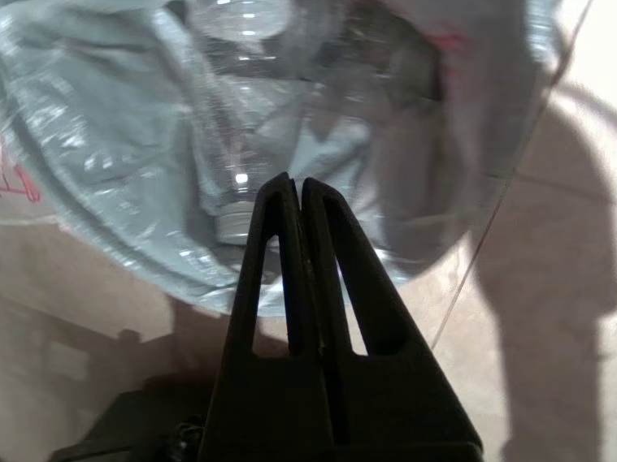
<question>Depth ordering question: pixel <291, 88> in front of pixel <61, 430> relative to the camera? Answer yes or no.</question>
<answer>Yes</answer>
